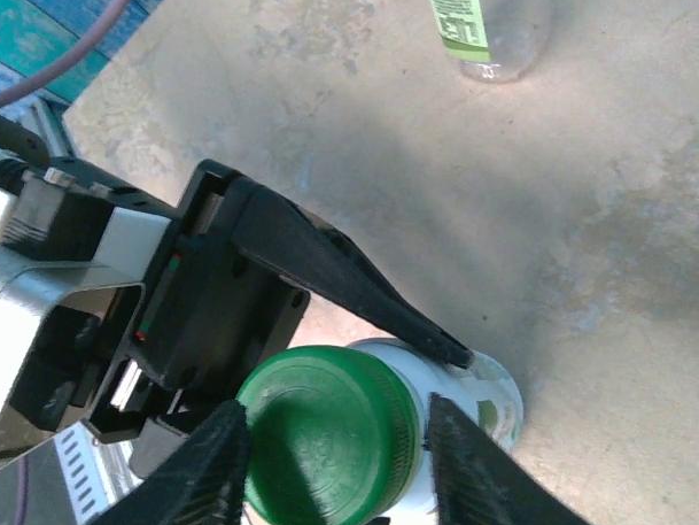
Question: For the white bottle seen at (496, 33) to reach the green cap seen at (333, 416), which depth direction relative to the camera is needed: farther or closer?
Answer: closer

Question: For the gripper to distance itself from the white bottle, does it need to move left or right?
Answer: left

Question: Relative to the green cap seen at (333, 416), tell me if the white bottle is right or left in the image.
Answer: right

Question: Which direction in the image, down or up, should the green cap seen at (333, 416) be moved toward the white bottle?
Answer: up

